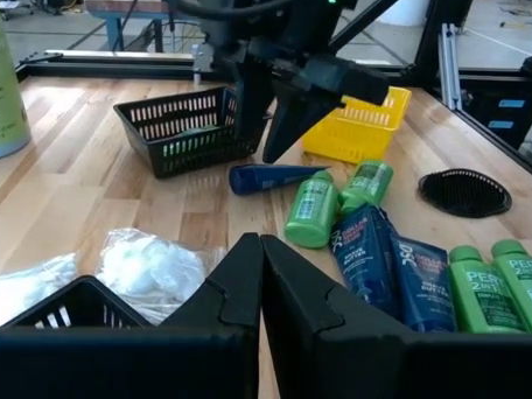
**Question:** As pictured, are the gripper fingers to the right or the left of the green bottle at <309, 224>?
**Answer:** left

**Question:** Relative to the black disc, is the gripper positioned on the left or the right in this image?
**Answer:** left

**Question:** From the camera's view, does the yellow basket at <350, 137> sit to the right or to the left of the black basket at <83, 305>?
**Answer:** right

